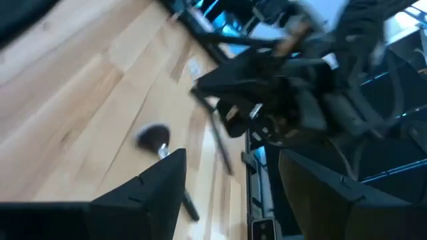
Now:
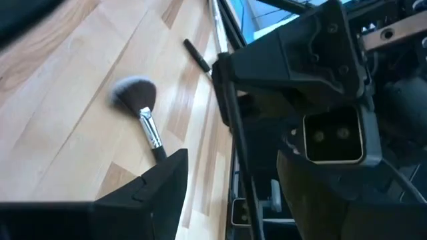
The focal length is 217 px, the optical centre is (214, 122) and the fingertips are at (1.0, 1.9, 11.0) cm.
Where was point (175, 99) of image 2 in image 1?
[187, 137]
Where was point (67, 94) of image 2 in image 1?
[105, 140]
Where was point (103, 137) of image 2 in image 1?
[132, 169]
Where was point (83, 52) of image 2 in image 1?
[115, 110]
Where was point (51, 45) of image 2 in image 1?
[95, 108]
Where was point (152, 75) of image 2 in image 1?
[166, 119]
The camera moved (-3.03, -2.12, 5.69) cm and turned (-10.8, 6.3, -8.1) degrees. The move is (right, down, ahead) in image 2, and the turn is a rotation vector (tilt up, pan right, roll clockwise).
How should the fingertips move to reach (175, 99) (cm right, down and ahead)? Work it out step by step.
Same point in image 1: (187, 137)
Lens distortion: small
With the camera's turn undone = (187, 137) rotated by (10.8, -6.3, 8.1) degrees = (163, 90)
Shift in x = 163 - 175 = -12 px
Pixels from centre = 163 - 214 = -51 px
Depth = (focal length * move right - pixels from centre * move ahead) / shift = (217 * (-3.03) - (-51) * 5.69) / (-12) = (-657.51 - (-290.19)) / (-12) = -367.32 / (-12) = 30.6 cm
Right of the camera = (x - centre x) * depth / focal length = (175 - 214) * 30.6 / 217 = -5.5 cm
Down from the camera = (y - centre y) * depth / focal length = (99 - 122) * 30.6 / 217 = -3.2 cm
From the fingertips = (right, down, depth) - fingertips = (-5.5, -3.2, 30.6) - (1.0, 1.9, 11.0) = (-6.5, -5.1, 19.6) cm
Between the fingers? no
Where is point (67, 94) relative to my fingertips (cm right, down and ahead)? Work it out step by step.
Same point in image 1: (105, 140)
Lens distortion: small, but the point shifts too little to triangulate reliably
Estimated depth ≈ 17.7 cm
Right of the camera ≈ -12.2 cm
Down from the camera ≈ -2.3 cm
From the fingertips = (right, down, depth) - fingertips = (-12.2, -2.3, 17.7) - (1.0, 1.9, 11.0) = (-13.2, -4.2, 6.7) cm
Between the fingers? no
